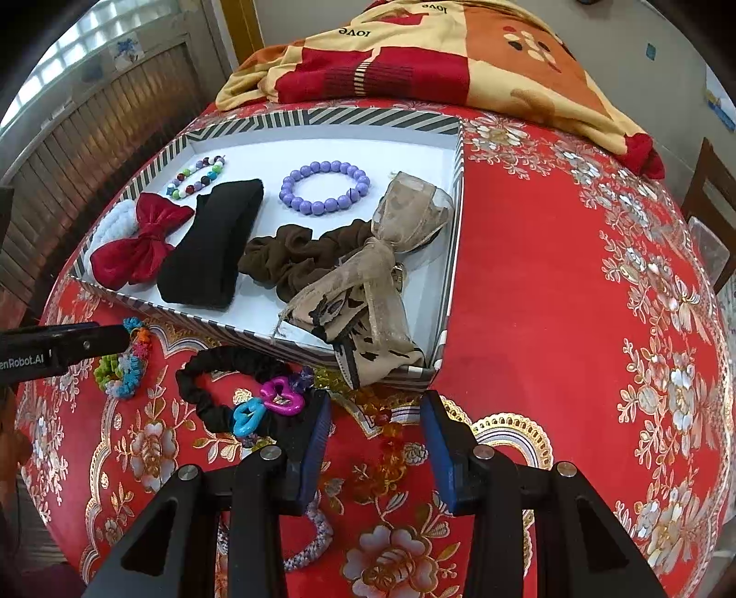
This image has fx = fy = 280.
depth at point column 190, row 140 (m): 0.249
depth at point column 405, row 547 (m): 0.100
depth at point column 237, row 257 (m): 0.159
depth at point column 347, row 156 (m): 0.219
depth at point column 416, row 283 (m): 0.155
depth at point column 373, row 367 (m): 0.094
